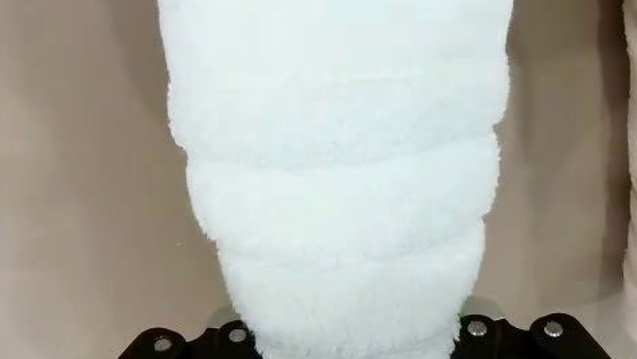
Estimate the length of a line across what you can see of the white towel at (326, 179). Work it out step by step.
Physical span ≈ 5.9 cm
Endpoints: (187, 179), (497, 179)
Span in pixels = 497 - 187 = 310 px
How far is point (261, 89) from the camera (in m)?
0.07
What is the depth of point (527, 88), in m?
0.18
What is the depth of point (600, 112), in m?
0.19
